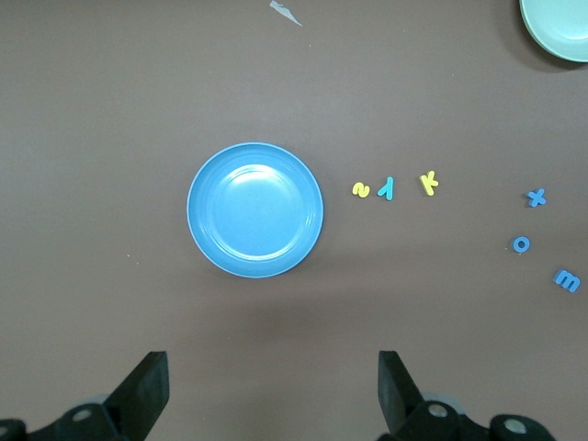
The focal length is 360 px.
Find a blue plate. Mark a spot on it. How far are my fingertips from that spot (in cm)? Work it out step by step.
Where the fingertips would meet: at (274, 359), depth ~ 16.4 cm
Blue plate: at (254, 209), depth ~ 53.4 cm
Ahead = object depth - fingertip depth = 53.4 - 16.4 = 37.0 cm
Right of the fingertips ~ -5.4 cm
Down from the fingertips ~ -8.6 cm
Total distance = sqrt(ahead**2 + right**2 + down**2) = sqrt(37.0**2 + (-5.4)**2 + (-8.6)**2) = 38.4 cm
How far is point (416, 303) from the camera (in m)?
0.56
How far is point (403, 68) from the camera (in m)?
0.52
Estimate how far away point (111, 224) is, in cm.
54.1
